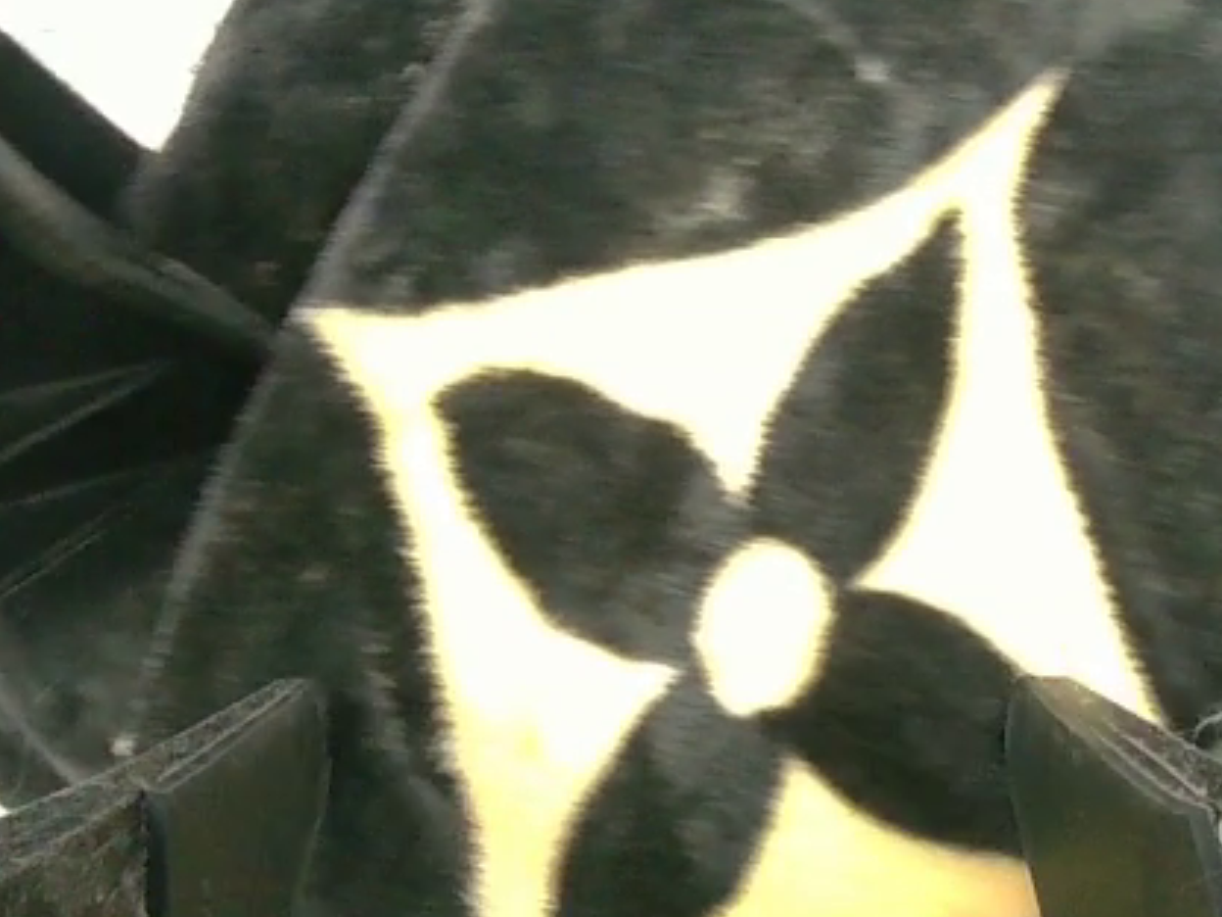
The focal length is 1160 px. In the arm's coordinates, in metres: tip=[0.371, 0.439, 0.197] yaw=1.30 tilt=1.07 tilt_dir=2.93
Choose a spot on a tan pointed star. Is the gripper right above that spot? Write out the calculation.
Tan pointed star: at (759, 624)
Where the gripper would land: (678, 703)
Error right in the picture: about 0.011 m
Error up in the picture: about 0.011 m
Picture right, in the arm's axes = (cos(yaw), sin(yaw)) = (cos(1.30), sin(1.30)) = (0.267, 0.964)
Picture up, in the arm's axes = (-sin(yaw), cos(yaw)) = (-0.964, 0.267)
Move = error right * picture right + error up * picture up = 0.011 * (0.267, 0.964) + 0.011 * (-0.964, 0.267) = (-0.008, 0.014) m
New position = tip + move = (0.371, 0.439) + (-0.008, 0.014) = (0.363, 0.453) m
Distance to move = sqrt((-0.008)^2 + 0.014^2) = 0.016 m
Lined up (within 0.02 m)? 0.016 < 0.02, so yes
